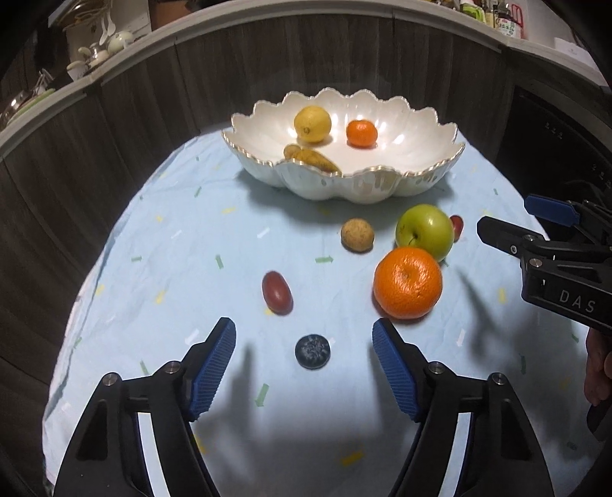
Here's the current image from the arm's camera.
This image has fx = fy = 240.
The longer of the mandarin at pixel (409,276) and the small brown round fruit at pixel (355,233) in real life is the mandarin.
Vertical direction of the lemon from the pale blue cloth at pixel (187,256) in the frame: up
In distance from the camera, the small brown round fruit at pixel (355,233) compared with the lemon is closer.
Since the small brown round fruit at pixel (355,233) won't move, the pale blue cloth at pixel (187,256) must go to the right in the image to meet it.
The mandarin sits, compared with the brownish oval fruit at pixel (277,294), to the right in the photo.
